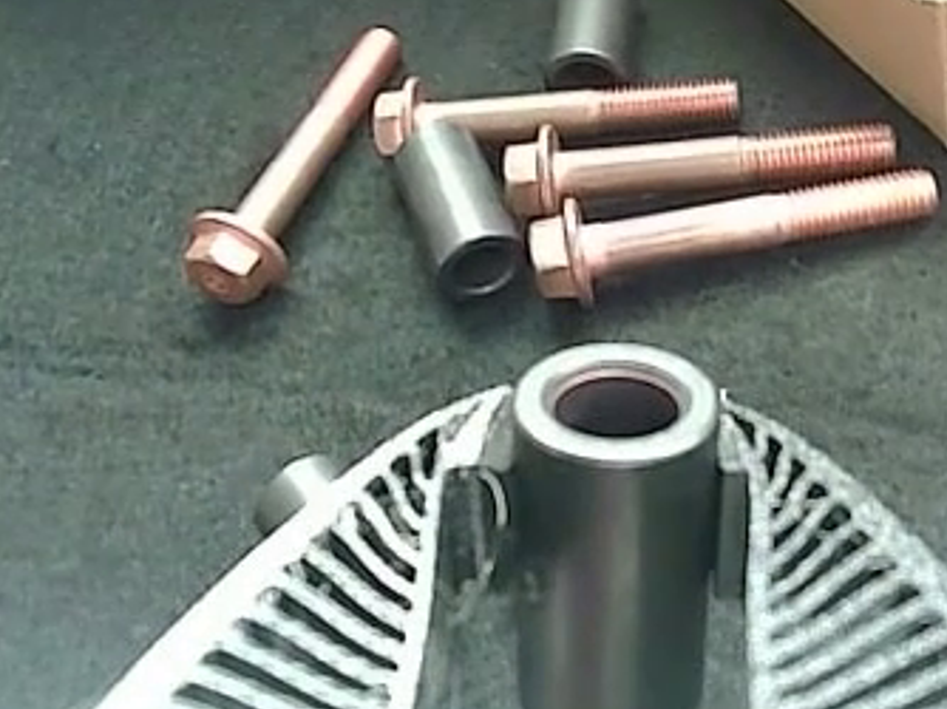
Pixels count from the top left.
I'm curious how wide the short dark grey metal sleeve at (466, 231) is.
Something like 1.8 centimetres.

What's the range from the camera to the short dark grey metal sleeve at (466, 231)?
It's 24.5 centimetres away.

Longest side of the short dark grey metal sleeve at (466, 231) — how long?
Roughly 3.7 centimetres.

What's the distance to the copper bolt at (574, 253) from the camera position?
About 23.9 centimetres from the camera.

